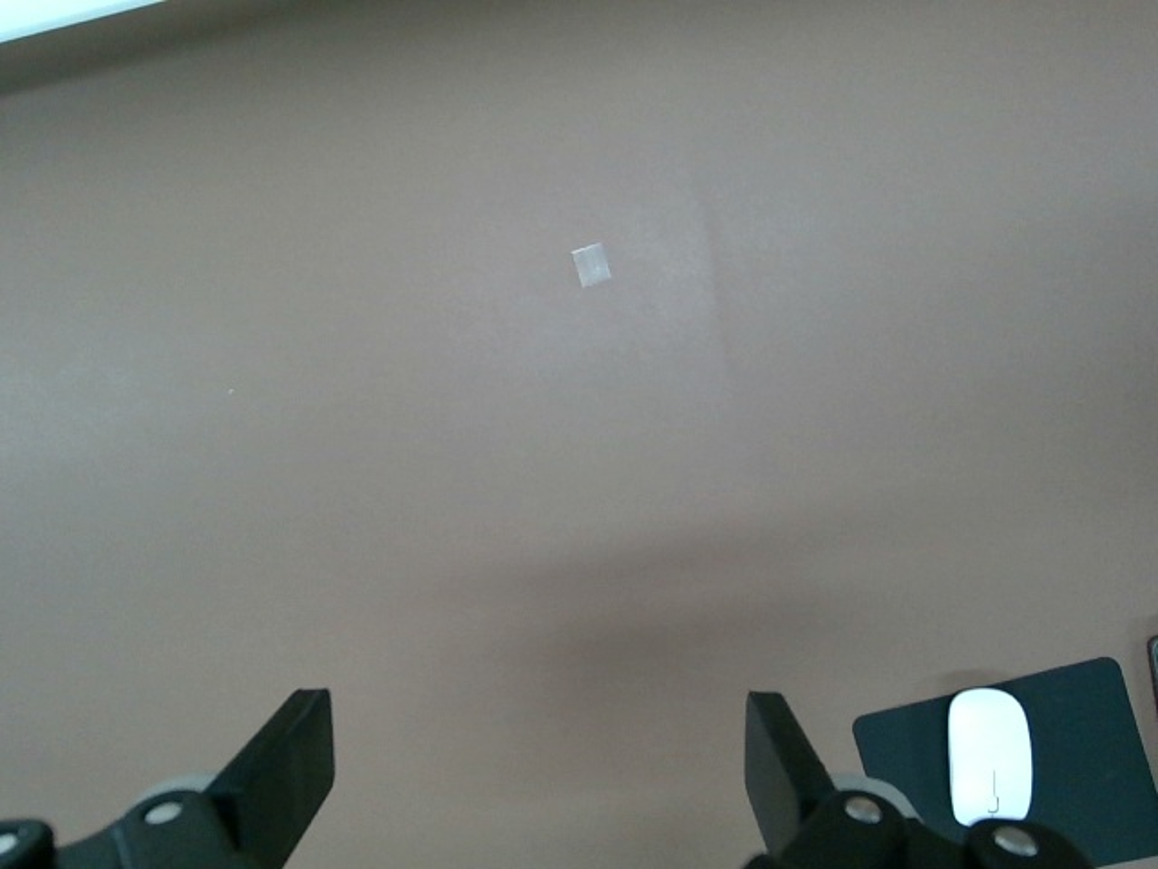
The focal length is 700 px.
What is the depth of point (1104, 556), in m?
0.527
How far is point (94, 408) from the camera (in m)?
0.608
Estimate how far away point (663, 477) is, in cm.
55.9
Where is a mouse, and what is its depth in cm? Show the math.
Location: (994, 750)
Opposite edges: (949, 756), (1032, 756)
Span in pixels = 1032 - 949 = 83 px
Actual span: about 5.9 cm
Distance from the camera = focal length * actual span / span in pixels = 700 * 5.9 / 83 = 49.8 cm
